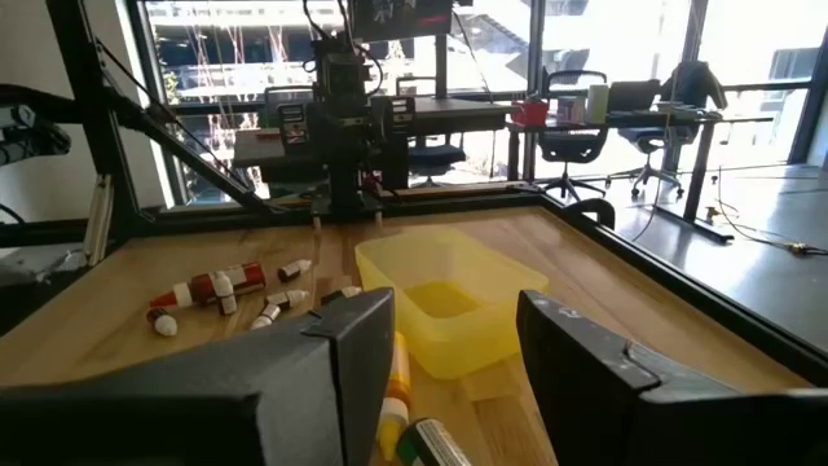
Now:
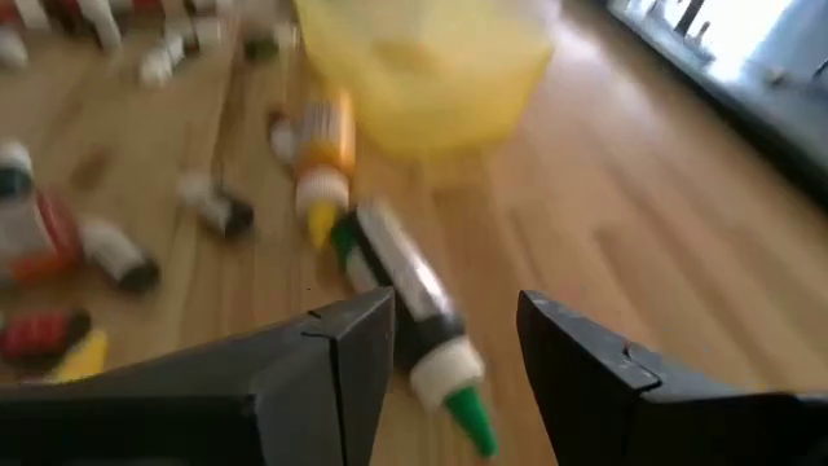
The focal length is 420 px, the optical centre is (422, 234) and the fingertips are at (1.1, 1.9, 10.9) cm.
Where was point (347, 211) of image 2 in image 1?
[408, 427]
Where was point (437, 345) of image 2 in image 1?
out of view
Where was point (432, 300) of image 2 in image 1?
out of view
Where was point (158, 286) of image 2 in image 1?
out of view
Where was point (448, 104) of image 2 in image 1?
[475, 334]
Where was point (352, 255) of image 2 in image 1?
[415, 462]
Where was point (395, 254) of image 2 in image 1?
[446, 459]
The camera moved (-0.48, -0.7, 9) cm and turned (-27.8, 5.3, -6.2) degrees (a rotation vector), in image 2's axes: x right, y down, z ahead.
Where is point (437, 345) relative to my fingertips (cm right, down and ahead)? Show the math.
Match in image 1: out of view, so can't triangulate
Depth by eye: about 16.0 cm
Right of the camera = (x - centre x) * depth / focal length = (437 - 422) * 16.0 / 420 = 0.6 cm
Down from the camera = (y - centre y) * depth / focal length = (345 - 234) * 16.0 / 420 = 4.2 cm
From the fingertips = (right, down, depth) - fingertips = (0.6, 4.2, 16.0) - (1.1, 1.9, 10.9) = (-0.5, 2.3, 5.1) cm
Between the fingers? no
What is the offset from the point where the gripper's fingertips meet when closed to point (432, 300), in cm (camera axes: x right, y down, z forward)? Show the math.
Match in image 1: out of view, so can't triangulate
Depth by eye: about 16.9 cm
Right of the camera = (x - centre x) * depth / focal length = (432 - 422) * 16.9 / 420 = 0.4 cm
Down from the camera = (y - centre y) * depth / focal length = (300 - 234) * 16.9 / 420 = 2.7 cm
From the fingertips = (right, down, depth) - fingertips = (0.4, 2.7, 16.9) - (1.1, 1.9, 10.9) = (-0.7, 0.8, 6.0) cm
Between the fingers? no
